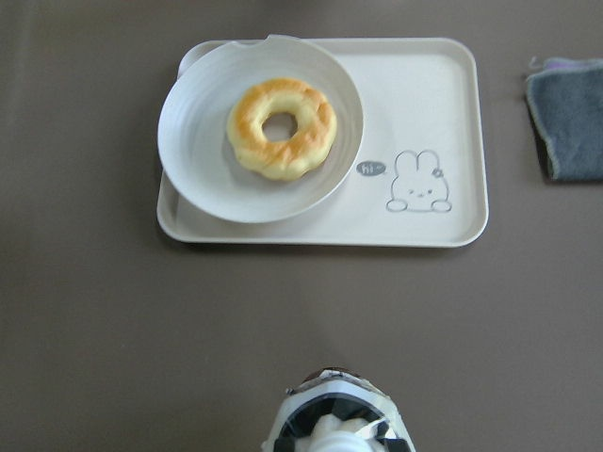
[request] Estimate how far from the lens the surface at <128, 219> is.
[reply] Approximately 42.3 cm.
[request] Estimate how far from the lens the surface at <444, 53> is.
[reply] Approximately 45.4 cm.
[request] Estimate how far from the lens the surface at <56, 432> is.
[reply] Approximately 36.8 cm.
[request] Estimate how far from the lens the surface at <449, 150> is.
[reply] Approximately 42.2 cm.
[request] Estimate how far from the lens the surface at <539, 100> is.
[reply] Approximately 42.7 cm.
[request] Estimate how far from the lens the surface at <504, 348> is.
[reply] Approximately 36.6 cm.
